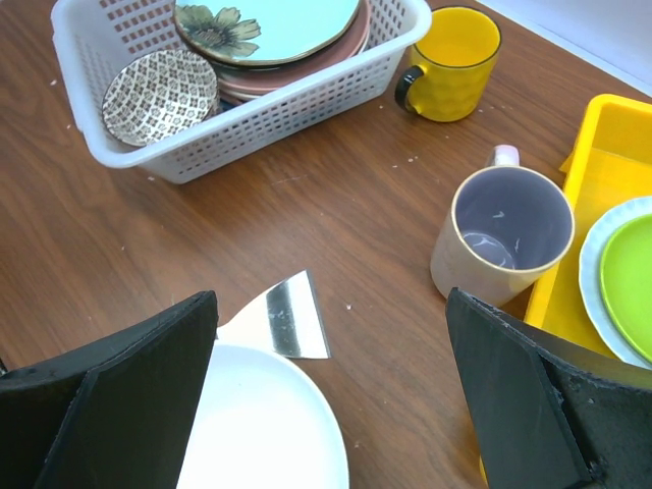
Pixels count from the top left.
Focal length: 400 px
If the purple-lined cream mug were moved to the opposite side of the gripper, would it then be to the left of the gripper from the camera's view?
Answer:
yes
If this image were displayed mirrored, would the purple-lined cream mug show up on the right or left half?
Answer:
left
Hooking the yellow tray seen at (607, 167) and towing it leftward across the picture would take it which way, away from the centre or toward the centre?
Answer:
toward the centre
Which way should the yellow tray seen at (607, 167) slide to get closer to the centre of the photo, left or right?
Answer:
left
